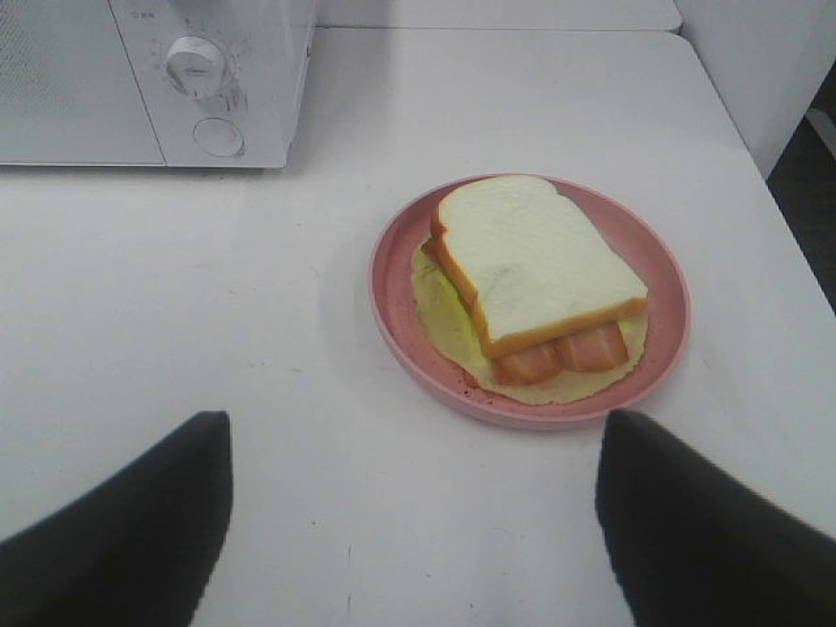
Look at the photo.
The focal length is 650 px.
1. aligned with the round pink plate located at (393, 280) within 0.035 m?
No.
2. Compute the distance between the fingertips and the sandwich located at (536, 261). Use a full sentence.
The Euclidean distance from the gripper fingertips to the sandwich located at (536, 261) is 0.307 m.
3. How far is the round pink plate located at (393, 280) beyond where the jaws currently end, along the gripper axis? Use a full sentence.
Moving straight along its axis, the tool tip reaches the level of the round pink plate located at (393, 280) after 0.325 m.
